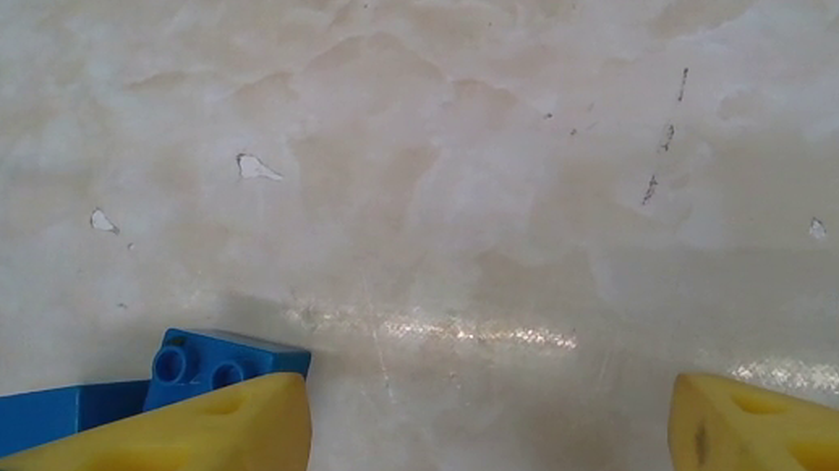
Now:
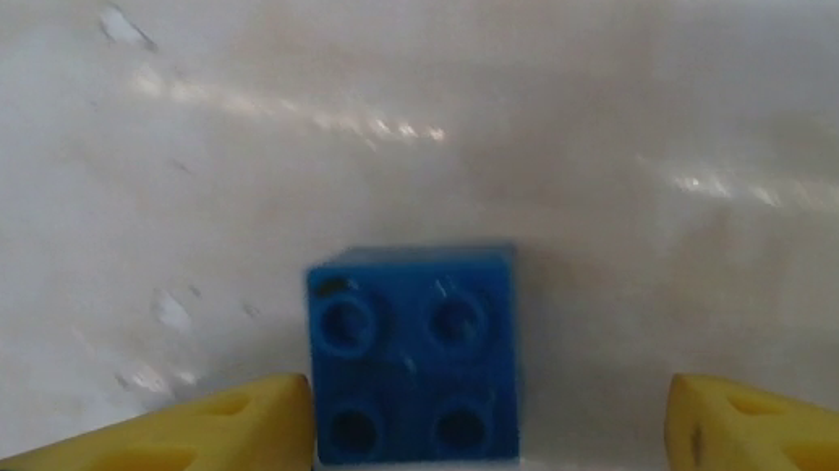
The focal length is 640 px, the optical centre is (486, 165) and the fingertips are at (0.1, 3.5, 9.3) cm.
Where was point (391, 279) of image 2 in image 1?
[209, 344]
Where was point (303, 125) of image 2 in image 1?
[196, 272]
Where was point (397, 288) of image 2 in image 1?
[211, 351]
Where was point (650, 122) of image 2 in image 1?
[402, 259]
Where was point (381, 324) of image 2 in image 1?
[189, 370]
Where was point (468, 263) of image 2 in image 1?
[263, 346]
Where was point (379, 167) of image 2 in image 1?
[238, 294]
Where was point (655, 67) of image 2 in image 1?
[405, 223]
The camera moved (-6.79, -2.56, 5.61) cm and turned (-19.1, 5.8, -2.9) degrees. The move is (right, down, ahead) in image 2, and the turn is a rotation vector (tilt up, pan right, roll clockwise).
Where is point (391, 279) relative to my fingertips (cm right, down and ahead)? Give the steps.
In image 1: (209, 344)
Lens distortion: small
Without the rotation = (209, 344) rotated by (19.1, -5.8, 2.9) degrees = (135, 113)
Parallax in x = 135 − 391 = -256 px
Pixels from centre = 135 − 486 = -351 px
Depth = (focal length × move right − pixels from centre × move ahead) / parallax = (640 × (-6.79) − (-351) × 5.61) / (-256) = (-4345.6 − (-1969.11)) / (-256) = -2376.49 / (-256) = 9.3 cm
Right of the camera = (x − centre x) × depth / focal length = (391 − 486) × 9.3 / 640 = -1.4 cm
Down from the camera = (y − centre y) × depth / focal length = (279 − 165) × 9.3 / 640 = 1.7 cm
From the fingertips = (right, down, depth) − fingertips = (-1.4, 1.7, 9.3) − (0.1, 3.5, 9.3) = (-1.5, -1.8, 0.0) cm
Would closing now pinch that exact spot? maybe
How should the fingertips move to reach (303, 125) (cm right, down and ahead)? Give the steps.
In image 1: (196, 272)
Lens distortion: small
Without the rotation = (196, 272) rotated by (19.1, -5.8, 2.9) degrees = (112, 39)
Parallax in x = 112 − 303 = -191 px
Pixels from centre = 112 − 486 = -374 px
Depth = (focal length × move right − pixels from centre × move ahead) / parallax = (640 × (-6.79) − (-374) × 5.61) / (-191) = (-4345.6 − (-2098.14)) / (-191) = -2247.46 / (-191) = 11.8 cm
Right of the camera = (x − centre x) × depth / focal length = (303 − 486) × 11.8 / 640 = -3.4 cm
Down from the camera = (y − centre y) × depth / focal length = (125 − 165) × 11.8 / 640 = -0.7 cm
From the fingertips = (right, down, depth) − fingertips = (-3.4, -0.7, 11.8) − (0.1, 3.5, 9.3) = (-3.5, -4.2, 2.5) cm
Would closing now pinch that exact spot? no
